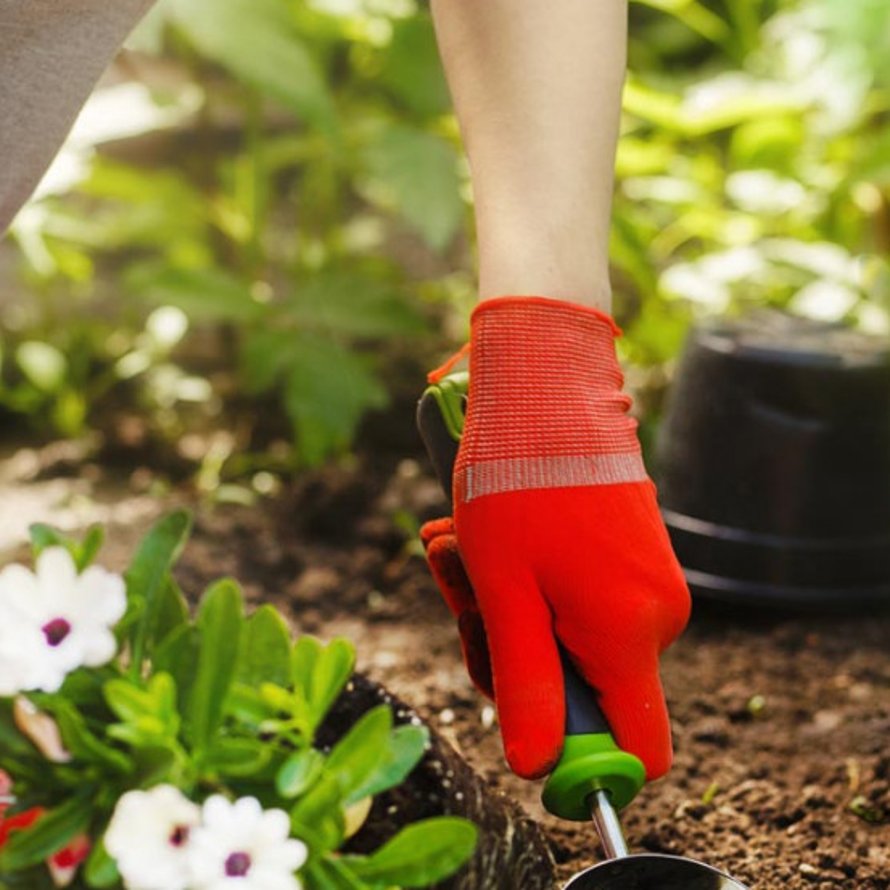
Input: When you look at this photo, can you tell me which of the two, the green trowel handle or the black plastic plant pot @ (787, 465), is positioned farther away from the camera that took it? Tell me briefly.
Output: The black plastic plant pot is farther.
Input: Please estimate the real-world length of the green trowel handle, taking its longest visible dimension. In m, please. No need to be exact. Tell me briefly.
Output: Around 0.16 metres, longest side.
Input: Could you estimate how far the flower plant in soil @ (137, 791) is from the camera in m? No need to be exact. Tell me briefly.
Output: Its depth is about 0.82 metres.
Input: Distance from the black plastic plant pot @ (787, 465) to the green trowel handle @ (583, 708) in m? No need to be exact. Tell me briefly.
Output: Around 0.41 metres.
